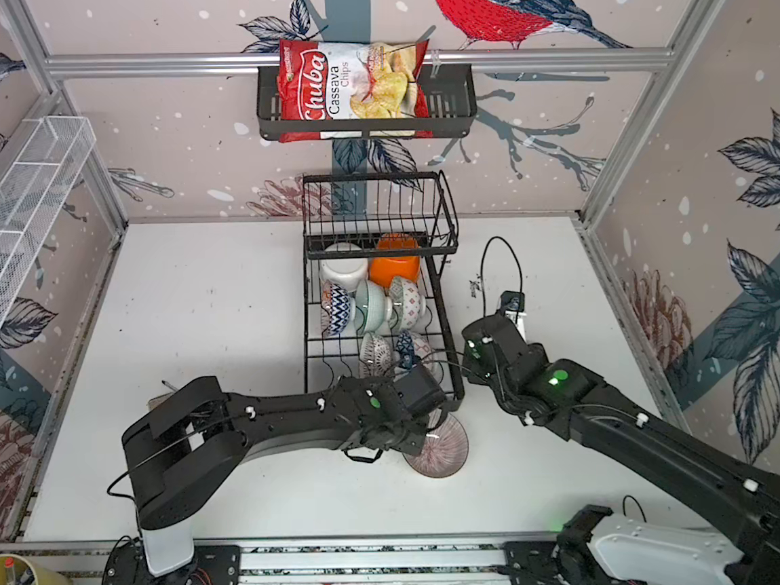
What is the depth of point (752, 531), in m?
0.420
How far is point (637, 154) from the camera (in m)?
1.093
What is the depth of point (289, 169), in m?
1.174
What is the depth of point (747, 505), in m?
0.428
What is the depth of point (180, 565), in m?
0.629
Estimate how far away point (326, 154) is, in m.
1.149
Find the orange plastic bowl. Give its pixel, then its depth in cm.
(382, 270), 103.6 cm
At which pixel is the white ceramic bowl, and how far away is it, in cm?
(345, 265), 104.0 cm
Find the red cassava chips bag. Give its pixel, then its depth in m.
(317, 81), 0.896 m
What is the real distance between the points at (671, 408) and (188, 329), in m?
0.985
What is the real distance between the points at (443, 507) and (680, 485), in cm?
42.1
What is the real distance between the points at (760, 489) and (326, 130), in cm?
75.4
